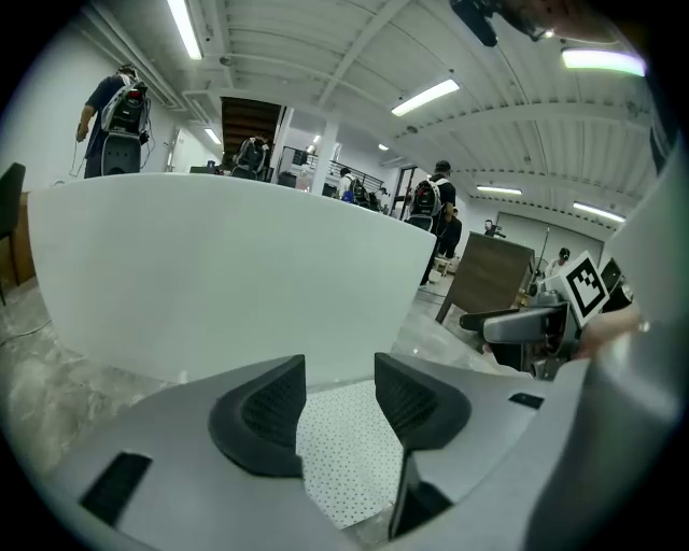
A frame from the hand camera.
<question>Point (289, 184) is how far from the camera?
A. 2.4 feet
B. 4.8 feet
C. 9.3 feet</question>
<answer>C</answer>
<question>Estimate how far from the lens point (304, 142) is.
A. 20.5 feet
B. 10.6 feet
C. 39.8 feet
D. 77.0 feet</question>
<answer>A</answer>
<question>Give me the range from the camera to point (328, 161).
A. 27.9 feet
B. 48.9 feet
C. 15.9 feet
D. 9.0 feet</question>
<answer>D</answer>
<question>I'd like to know how much farther point (462, 192) is than point (262, 210) from where the camera is.
A. 5.8 feet
B. 13.1 feet
C. 3.9 feet
D. 8.7 feet</question>
<answer>B</answer>
<question>Give the depth of point (361, 131) relative to the camera.
A. 73.7 feet
B. 9.5 feet
C. 37.2 feet
D. 18.8 feet</question>
<answer>B</answer>
<question>Depth reading at point (216, 276)?
A. 1.6 feet
B. 5.5 feet
C. 3.0 feet
D. 0.9 feet</question>
<answer>D</answer>
